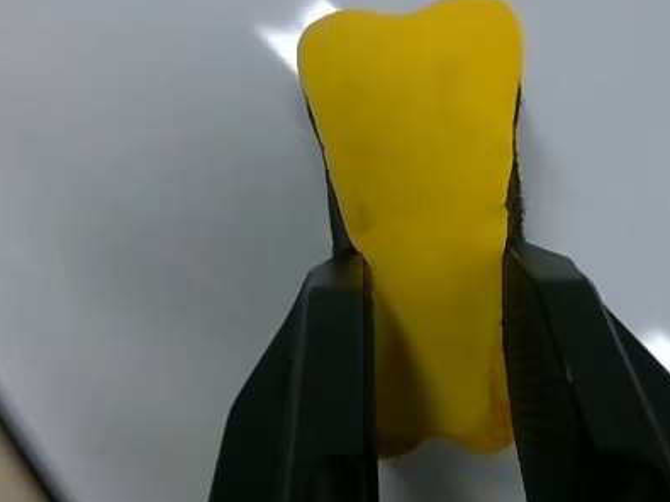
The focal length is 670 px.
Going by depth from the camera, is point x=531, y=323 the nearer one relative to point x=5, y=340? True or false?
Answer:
True.
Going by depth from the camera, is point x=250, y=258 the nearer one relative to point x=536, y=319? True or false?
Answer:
False.
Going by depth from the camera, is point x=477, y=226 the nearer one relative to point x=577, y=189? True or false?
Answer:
True.
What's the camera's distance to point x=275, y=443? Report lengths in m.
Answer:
0.067 meters.
